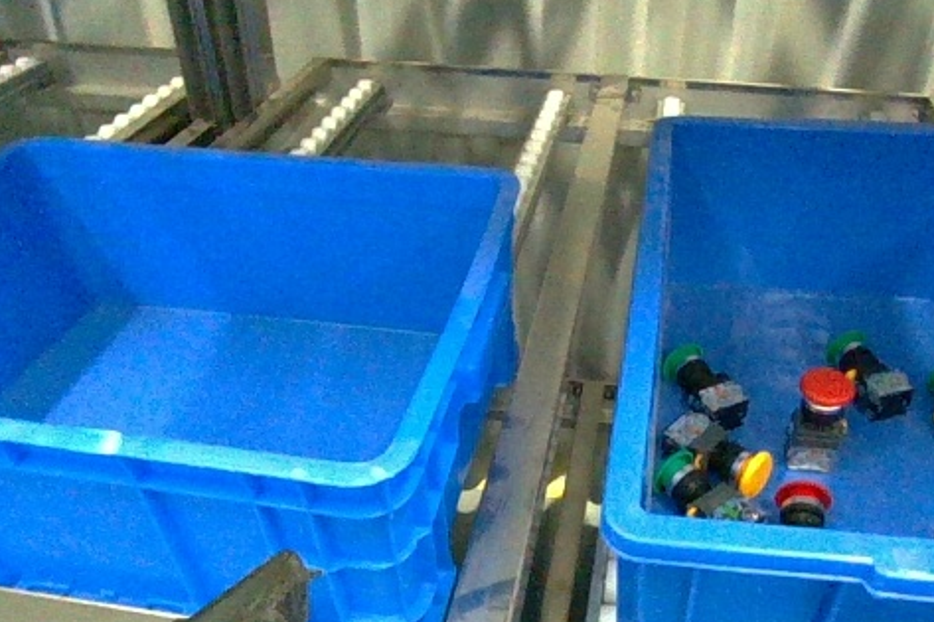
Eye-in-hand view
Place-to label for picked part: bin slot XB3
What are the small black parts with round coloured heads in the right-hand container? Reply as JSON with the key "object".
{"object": "push-button switches"}
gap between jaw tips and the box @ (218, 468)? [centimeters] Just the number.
32
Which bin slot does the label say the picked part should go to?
Slot XB3
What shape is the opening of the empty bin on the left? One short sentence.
It's roughly rectangular with rounded corners.
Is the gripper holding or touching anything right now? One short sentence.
No, nothing is seen being held or touched by a gripper.
